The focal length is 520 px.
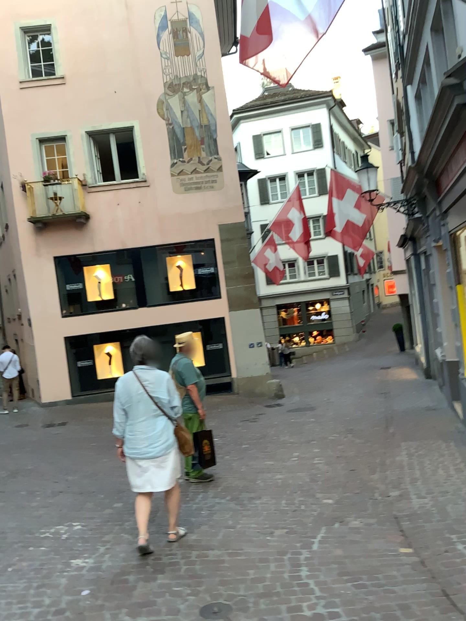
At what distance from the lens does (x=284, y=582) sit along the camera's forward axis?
10.6 feet

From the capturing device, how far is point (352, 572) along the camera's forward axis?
3.27 meters

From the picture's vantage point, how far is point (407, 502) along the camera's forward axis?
4.49m

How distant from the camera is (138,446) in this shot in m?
3.93

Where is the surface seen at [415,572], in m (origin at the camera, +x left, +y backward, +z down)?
(-1.13, -3.20, 1.66)

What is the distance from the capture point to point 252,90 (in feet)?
15.6

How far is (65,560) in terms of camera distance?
12.5 ft

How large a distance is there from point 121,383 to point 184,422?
622mm

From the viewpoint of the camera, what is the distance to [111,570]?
3.58 meters

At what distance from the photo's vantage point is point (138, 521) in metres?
3.88

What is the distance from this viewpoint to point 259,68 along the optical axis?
445 centimetres

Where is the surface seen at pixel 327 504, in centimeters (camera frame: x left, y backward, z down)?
(-85, -460, 178)

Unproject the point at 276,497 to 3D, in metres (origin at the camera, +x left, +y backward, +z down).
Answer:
(-0.42, -4.84, 1.81)

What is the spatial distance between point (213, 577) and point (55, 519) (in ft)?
6.63
